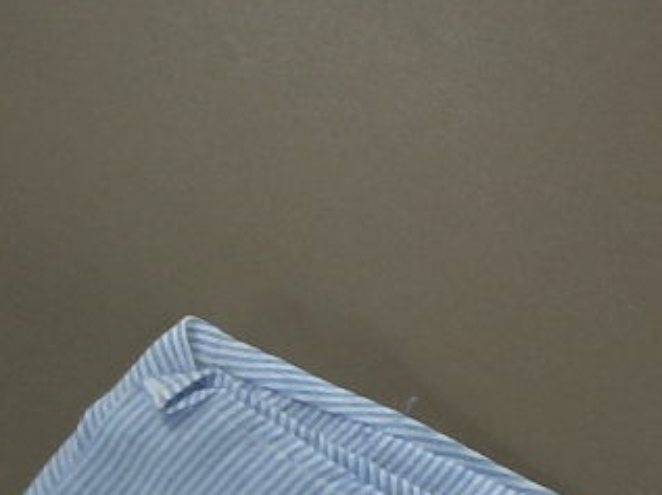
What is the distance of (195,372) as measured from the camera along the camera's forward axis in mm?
245

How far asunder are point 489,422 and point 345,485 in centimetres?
3.8

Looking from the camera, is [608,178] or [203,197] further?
[203,197]

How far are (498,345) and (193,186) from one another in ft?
0.301

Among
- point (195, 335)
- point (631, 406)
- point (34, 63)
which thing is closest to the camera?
point (631, 406)

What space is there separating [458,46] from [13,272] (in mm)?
135

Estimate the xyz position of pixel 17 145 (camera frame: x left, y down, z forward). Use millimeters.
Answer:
(88, -29, 275)

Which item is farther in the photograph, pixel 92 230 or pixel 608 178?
pixel 92 230

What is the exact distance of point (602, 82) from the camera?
0.246 m

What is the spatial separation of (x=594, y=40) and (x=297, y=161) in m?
0.084

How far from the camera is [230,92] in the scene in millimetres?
266

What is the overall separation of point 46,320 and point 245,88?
0.082m

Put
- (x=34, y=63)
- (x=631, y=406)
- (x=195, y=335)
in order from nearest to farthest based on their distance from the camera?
(x=631, y=406), (x=195, y=335), (x=34, y=63)

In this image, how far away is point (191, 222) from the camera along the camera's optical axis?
26.0cm

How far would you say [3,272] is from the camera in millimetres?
268

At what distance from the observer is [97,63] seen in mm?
276

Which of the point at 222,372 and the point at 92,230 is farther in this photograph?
the point at 92,230

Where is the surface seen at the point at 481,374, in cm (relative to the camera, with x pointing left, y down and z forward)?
(-3.7, 3.2, 23.7)

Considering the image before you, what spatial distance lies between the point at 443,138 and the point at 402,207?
0.070 feet

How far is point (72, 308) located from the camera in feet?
0.859

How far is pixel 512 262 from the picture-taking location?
24.2cm

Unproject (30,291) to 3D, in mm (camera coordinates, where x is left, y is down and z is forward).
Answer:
(81, 12, 265)

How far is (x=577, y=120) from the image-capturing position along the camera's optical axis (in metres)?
0.246
